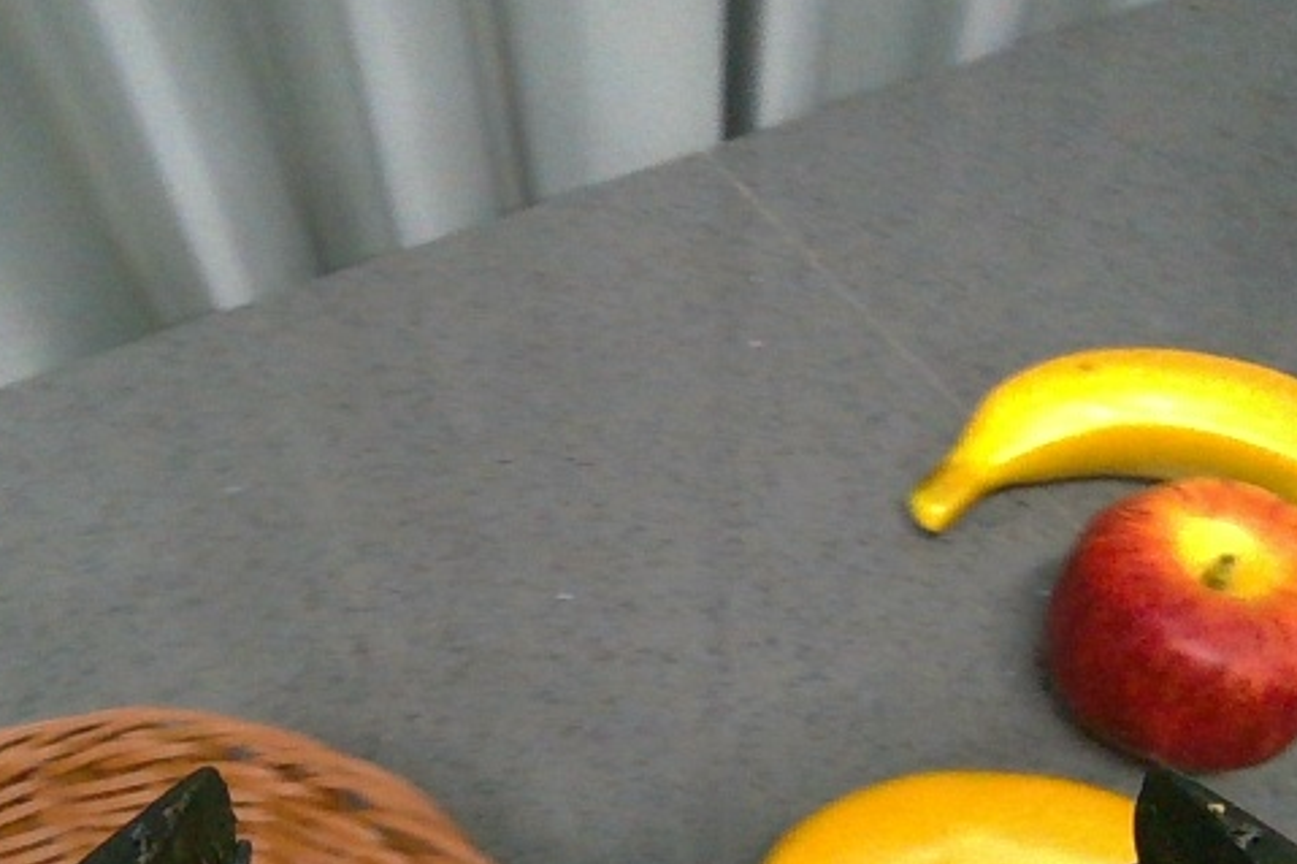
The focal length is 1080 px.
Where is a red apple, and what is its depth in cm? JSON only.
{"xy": [1206, 610], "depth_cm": 24.5}
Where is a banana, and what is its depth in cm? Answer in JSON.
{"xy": [1135, 413], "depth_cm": 32.7}
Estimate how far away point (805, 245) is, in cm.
44.8
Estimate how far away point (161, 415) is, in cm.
41.3
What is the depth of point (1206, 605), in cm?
24.6
